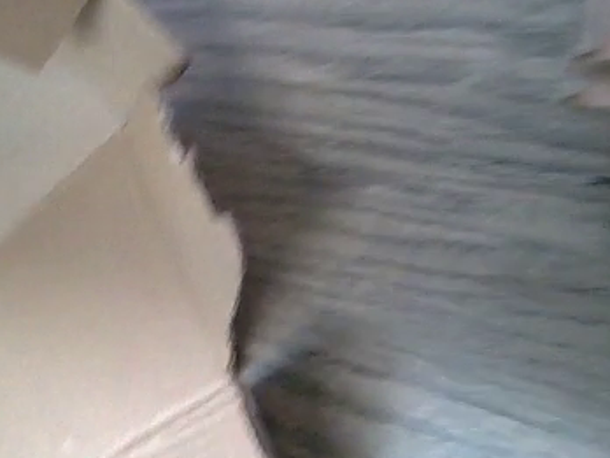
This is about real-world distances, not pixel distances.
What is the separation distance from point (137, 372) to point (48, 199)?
7.6cm

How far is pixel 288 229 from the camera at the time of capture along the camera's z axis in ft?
0.622

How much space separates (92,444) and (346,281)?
10.0 centimetres

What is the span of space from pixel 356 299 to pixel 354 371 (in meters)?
0.018

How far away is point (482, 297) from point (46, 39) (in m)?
0.127

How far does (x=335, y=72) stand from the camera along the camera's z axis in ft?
0.623

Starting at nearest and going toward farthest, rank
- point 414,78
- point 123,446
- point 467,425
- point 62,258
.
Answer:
point 467,425
point 414,78
point 123,446
point 62,258

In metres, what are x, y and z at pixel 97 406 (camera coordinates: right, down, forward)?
(-0.066, 0.056, 0.208)

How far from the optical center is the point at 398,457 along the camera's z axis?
0.536 feet

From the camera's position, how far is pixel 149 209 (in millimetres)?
209

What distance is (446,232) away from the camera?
0.167m

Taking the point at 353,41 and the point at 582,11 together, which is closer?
the point at 582,11

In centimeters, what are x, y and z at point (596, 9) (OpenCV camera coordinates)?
(5.0, -3.8, 12.9)

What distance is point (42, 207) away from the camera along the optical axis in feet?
0.778

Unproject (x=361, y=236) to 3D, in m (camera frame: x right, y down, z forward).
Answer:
(0.014, 0.002, 0.178)

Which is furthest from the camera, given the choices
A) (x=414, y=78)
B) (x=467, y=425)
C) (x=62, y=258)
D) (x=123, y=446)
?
(x=62, y=258)

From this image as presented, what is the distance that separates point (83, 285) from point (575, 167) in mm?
149

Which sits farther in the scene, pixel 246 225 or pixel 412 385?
pixel 246 225

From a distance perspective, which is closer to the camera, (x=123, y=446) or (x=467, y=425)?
(x=467, y=425)

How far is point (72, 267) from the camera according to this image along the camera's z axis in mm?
223

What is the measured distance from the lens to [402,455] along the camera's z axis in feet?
0.535

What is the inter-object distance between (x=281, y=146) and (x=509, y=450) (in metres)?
0.098

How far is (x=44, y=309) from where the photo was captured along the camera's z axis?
227mm
